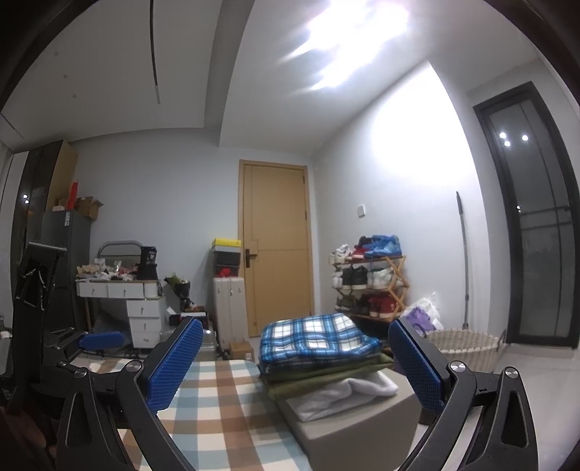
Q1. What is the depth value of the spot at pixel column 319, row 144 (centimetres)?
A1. 246.5cm.

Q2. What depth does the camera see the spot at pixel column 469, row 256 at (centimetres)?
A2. 98.5cm.

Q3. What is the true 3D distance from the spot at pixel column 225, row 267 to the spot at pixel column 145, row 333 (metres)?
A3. 0.978m.

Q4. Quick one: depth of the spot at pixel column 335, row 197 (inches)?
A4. 90.4in.

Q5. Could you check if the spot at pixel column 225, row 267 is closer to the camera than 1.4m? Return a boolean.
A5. False

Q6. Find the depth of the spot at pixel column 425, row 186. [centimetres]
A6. 125.3cm.

